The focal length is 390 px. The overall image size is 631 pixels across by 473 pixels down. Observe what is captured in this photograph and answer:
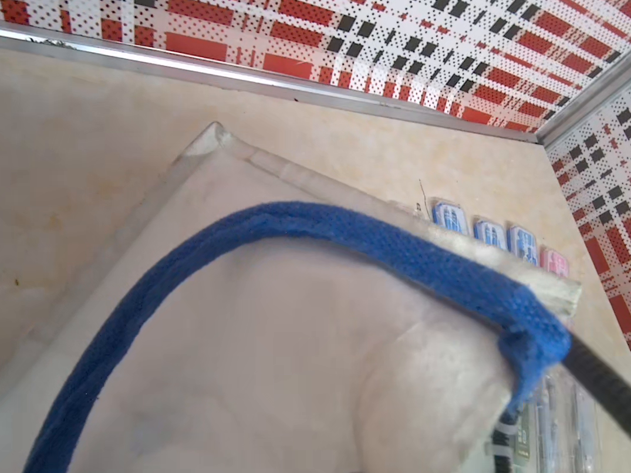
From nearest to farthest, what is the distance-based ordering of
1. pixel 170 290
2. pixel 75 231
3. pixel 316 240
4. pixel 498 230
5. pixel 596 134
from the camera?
1. pixel 316 240
2. pixel 170 290
3. pixel 75 231
4. pixel 498 230
5. pixel 596 134

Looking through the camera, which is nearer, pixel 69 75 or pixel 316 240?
pixel 316 240

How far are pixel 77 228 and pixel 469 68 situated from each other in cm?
58.2

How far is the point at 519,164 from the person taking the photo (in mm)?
705

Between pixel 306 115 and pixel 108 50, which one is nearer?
pixel 108 50

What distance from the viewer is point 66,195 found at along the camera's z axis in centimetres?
38.3

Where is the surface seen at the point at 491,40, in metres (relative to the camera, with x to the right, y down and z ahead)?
(0.270, -0.278, 0.591)

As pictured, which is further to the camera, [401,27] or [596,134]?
[596,134]

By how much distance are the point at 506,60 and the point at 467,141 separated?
131 mm

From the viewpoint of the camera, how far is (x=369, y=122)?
582 mm

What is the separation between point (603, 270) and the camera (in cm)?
71.2

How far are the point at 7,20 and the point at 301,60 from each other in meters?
0.312

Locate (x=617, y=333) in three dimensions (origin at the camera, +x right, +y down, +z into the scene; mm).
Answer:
(527, 158, 609)

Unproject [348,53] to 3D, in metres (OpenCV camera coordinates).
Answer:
(0.052, -0.241, 0.581)

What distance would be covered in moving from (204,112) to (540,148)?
0.642 metres

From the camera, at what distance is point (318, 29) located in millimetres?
539

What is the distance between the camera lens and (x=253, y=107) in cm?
50.9

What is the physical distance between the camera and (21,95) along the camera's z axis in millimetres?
409

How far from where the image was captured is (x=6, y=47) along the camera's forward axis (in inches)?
16.83

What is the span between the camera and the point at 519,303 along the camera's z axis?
0.297 ft

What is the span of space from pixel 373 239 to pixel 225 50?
48.8 centimetres

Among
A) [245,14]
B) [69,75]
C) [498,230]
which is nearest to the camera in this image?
[69,75]

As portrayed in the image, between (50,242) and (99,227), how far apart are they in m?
0.037
